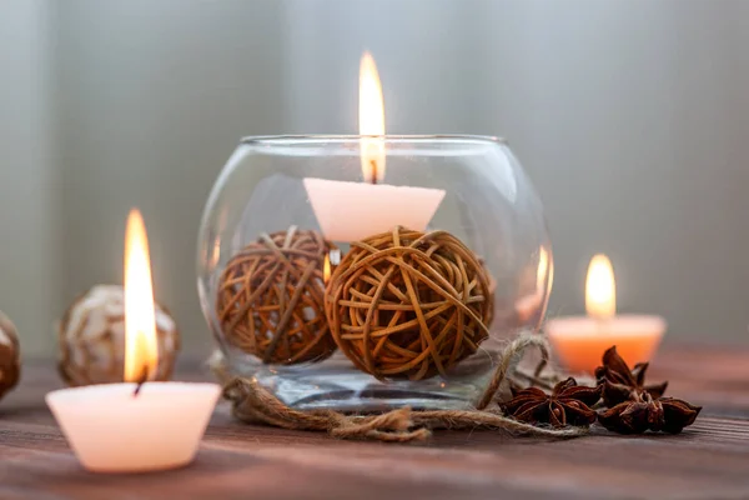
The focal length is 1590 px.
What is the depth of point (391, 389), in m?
0.501
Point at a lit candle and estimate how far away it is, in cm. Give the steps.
Pixel: (134, 403)
Edges: (131, 470), (139, 213)
Size in pixels = √((139 - 131)² + (470 - 213)²) = 257 px
Real size ≈ 7.0 cm
Depth = focal length · real size / size in pixels = 1590 · 7.0 / 257 = 43.3 cm
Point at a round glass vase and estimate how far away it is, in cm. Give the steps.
Pixel: (372, 268)
Edges: (197, 275), (549, 260)
Size in pixels = √((549 - 197)² + (275 - 260)²) = 352 px
Real size ≈ 11.2 cm
Depth = focal length · real size / size in pixels = 1590 · 11.2 / 352 = 50.6 cm
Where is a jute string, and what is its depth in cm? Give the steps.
Pixel: (400, 418)
Edges: (235, 410), (587, 429)
Size in pixels = √((587 - 235)² + (429 - 410)²) = 353 px
Real size ≈ 11.0 cm
Depth = focal length · real size / size in pixels = 1590 · 11.0 / 353 = 49.5 cm
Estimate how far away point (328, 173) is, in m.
0.513
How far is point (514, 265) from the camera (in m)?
0.519
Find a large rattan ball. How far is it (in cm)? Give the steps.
Pixel: (408, 304)
Edges: (327, 313), (489, 294)
Size in pixels = √((489 - 327)² + (313 - 294)²) = 163 px
Real size ≈ 4.9 cm
Depth = focal length · real size / size in pixels = 1590 · 4.9 / 163 = 47.8 cm
